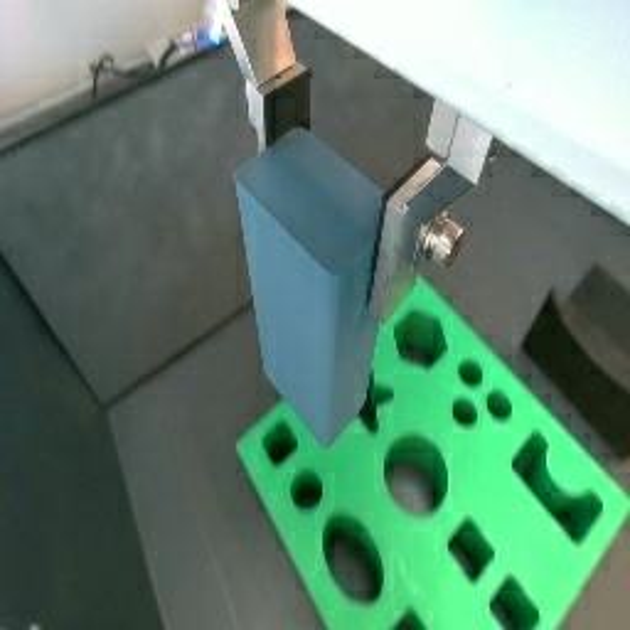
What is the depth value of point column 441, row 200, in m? Somewhere near 0.109 meters.
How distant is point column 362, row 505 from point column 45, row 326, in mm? They're about 342 millimeters apart.
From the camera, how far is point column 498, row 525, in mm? Somewhere near 296 millimeters.
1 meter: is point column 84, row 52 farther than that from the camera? No.
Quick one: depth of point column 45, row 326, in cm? It's about 39.2 centimeters away.
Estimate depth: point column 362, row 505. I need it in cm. Close to 31.0 centimeters.
